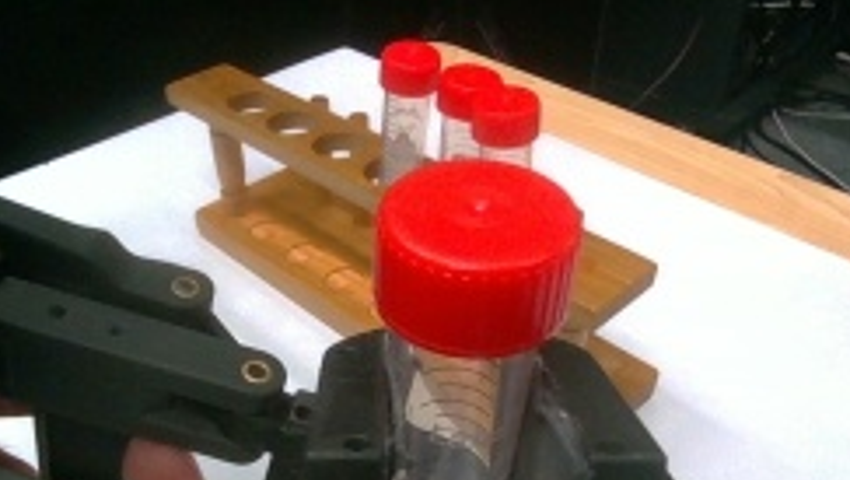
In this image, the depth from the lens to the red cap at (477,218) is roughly 6.1 cm.
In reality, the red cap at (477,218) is 1.6 cm wide.
